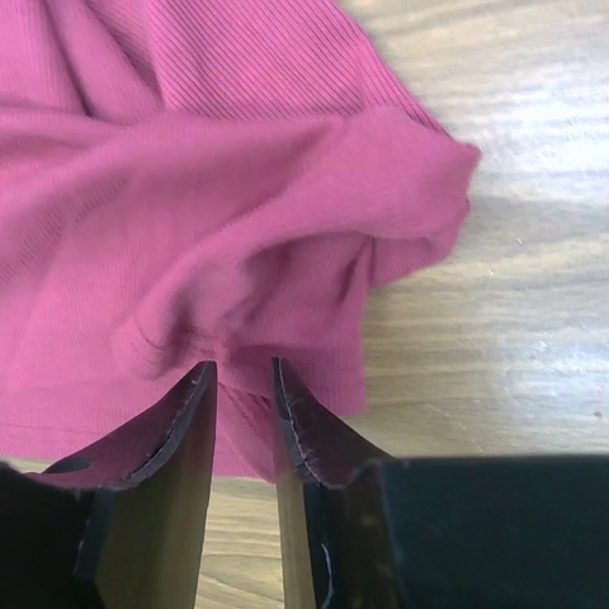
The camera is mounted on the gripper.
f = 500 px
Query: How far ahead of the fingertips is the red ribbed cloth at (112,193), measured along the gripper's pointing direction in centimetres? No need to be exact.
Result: 4 centimetres
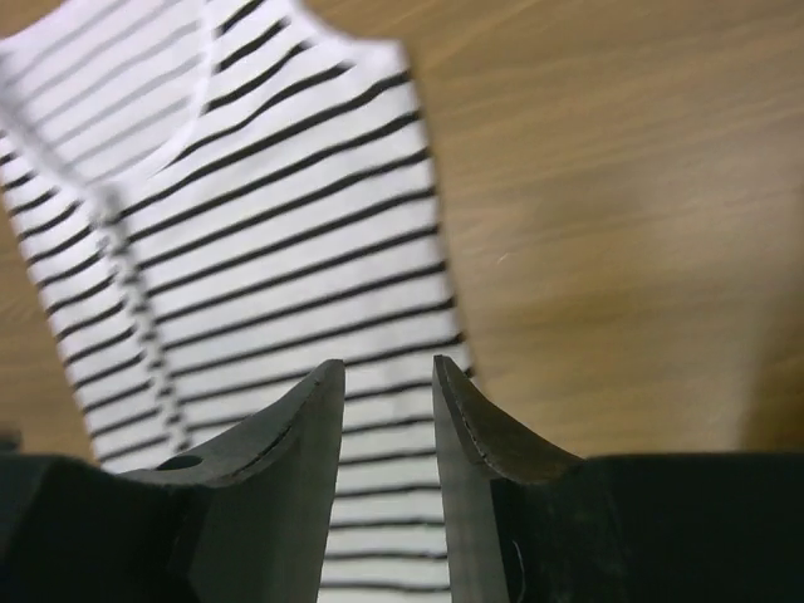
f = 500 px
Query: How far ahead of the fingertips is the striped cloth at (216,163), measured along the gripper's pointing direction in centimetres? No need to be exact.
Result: 16 centimetres
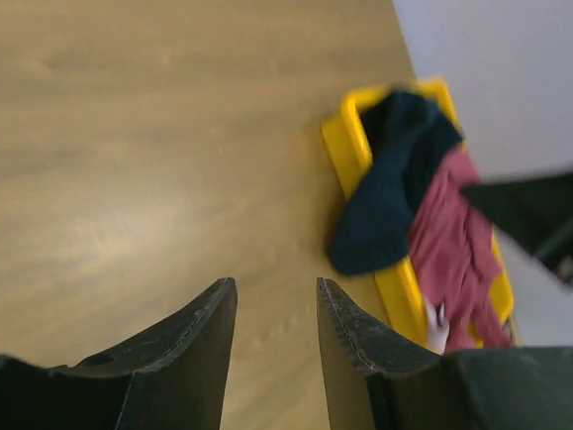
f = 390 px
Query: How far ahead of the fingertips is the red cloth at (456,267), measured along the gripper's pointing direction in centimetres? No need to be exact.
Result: 20 centimetres
